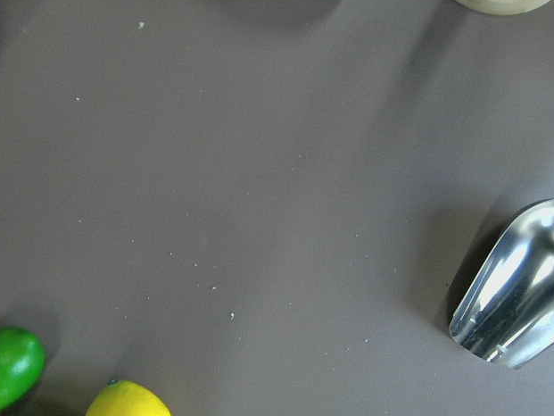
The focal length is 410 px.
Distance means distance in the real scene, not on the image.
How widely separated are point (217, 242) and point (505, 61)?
298 millimetres

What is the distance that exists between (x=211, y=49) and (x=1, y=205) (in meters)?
0.22

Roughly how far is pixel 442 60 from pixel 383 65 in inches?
2.11

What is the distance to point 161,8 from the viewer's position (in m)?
0.35

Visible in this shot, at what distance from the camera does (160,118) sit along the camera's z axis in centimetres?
34.9

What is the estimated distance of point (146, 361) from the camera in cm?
34.1

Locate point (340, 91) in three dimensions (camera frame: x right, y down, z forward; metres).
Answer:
(0.055, -0.101, 0.356)

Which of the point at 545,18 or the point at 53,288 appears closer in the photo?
the point at 53,288

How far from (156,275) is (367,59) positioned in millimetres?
258

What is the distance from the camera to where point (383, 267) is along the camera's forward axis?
0.35 meters

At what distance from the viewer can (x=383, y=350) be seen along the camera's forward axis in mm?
348

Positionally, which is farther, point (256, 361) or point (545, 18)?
point (545, 18)

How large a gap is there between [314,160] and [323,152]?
1.0 cm

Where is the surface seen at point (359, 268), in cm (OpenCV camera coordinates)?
(7.0, 5.1, 35.0)

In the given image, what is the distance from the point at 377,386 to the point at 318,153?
0.668 ft

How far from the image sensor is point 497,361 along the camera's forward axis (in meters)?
0.34

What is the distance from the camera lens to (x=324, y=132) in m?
0.35

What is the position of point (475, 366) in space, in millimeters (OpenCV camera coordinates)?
(169, 135, 350)

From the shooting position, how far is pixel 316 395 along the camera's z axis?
0.34m

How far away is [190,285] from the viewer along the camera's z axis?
0.34 metres
